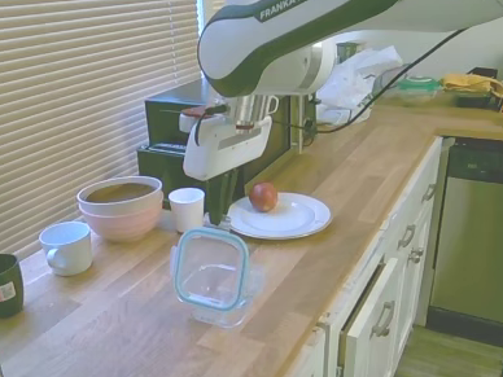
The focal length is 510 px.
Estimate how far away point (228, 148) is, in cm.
73.3
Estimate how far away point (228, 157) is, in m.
0.74
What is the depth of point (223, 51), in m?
0.56
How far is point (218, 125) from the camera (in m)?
0.69
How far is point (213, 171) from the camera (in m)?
0.72
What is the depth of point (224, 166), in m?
0.74
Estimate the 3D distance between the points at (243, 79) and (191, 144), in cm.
15.0
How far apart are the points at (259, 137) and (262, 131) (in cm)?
1.3
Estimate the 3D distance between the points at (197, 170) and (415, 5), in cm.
33.7
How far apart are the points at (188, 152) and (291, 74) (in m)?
0.17
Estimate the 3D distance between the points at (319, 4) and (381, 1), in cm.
5.9
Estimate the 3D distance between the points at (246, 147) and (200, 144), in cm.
11.9
